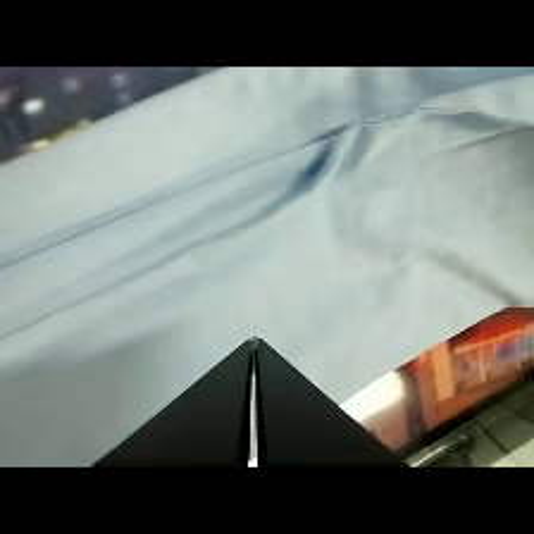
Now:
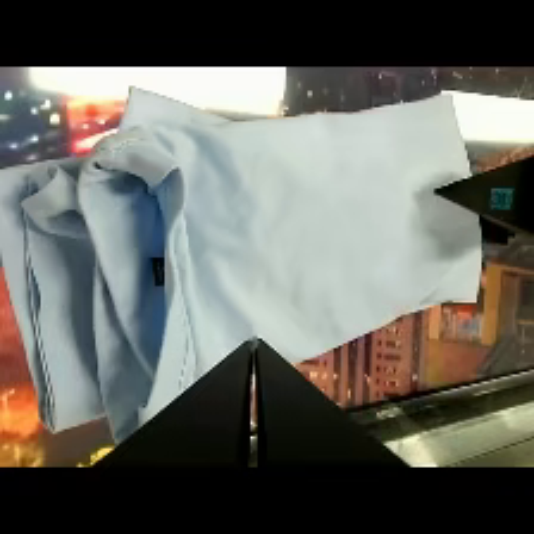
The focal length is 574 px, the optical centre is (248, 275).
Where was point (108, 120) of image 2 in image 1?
out of view
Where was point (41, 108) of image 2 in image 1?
out of view
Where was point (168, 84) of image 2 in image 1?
out of view
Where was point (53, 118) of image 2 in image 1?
out of view
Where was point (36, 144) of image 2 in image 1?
out of view
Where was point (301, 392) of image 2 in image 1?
on the gripper
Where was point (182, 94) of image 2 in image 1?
out of view
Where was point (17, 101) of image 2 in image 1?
out of view
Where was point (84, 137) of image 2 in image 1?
out of view
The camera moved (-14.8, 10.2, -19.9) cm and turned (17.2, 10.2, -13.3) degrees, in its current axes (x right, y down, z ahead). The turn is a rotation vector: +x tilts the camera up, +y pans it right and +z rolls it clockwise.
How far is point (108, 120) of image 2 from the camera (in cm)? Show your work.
Match in image 1: out of view, so can't triangulate
Depth by eye ≈ 33.0 cm
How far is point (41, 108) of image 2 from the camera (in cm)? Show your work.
Match in image 1: out of view, so can't triangulate
Depth by eye ≈ 31.2 cm
